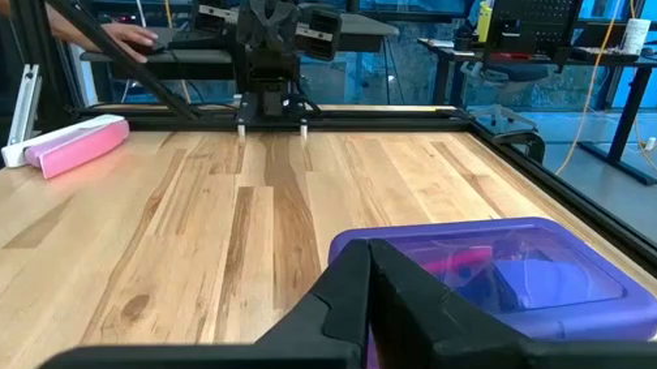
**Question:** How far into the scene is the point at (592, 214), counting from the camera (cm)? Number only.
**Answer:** 48.5

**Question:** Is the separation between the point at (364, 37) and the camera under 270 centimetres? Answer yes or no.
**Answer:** Yes

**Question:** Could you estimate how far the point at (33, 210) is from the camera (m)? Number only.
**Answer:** 0.458

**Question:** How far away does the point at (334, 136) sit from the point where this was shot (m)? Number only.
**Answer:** 0.730

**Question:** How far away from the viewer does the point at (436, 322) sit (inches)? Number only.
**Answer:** 2.5

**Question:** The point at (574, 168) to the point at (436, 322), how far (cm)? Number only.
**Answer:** 341.4

